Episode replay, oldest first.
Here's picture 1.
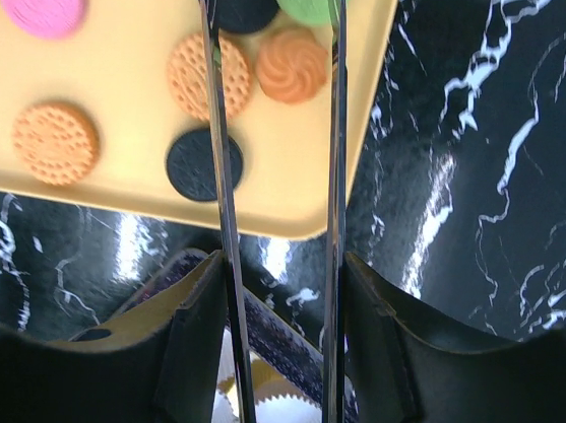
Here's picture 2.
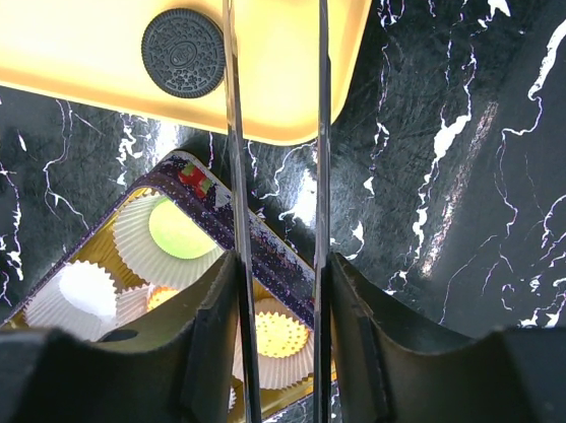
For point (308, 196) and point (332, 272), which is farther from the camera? point (308, 196)
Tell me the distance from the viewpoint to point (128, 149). about 25.2 cm
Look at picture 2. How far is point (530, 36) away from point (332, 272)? about 17.6 cm
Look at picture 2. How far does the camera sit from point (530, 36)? about 20.1 cm
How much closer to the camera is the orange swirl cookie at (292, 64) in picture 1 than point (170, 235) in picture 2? 4.3 cm
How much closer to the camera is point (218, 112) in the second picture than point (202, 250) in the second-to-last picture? 3.9 cm
